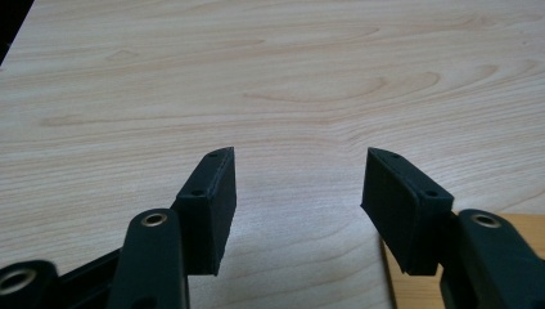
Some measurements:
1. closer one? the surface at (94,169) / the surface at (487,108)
The surface at (94,169)
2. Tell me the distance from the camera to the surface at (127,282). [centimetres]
Approximately 5.1 cm
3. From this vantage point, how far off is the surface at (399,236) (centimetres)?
Approximately 7.9 cm
